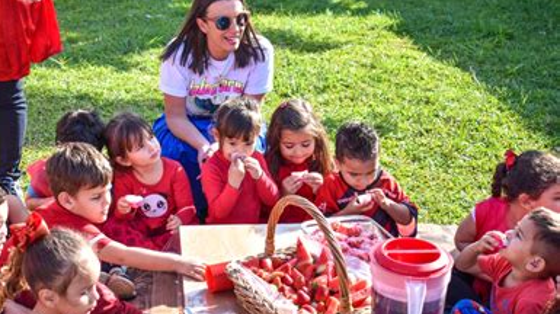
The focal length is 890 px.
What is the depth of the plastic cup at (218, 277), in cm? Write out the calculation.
Edges: (215, 263), (220, 292)
Physical size ≈ 10.4 cm
Size in pixels = sqrt((220 - 215)^2 + (292 - 263)^2) = 29 px
Depth = focal length * physical size / size in pixels = 890 * 10.4 / 29 = 319.2 cm
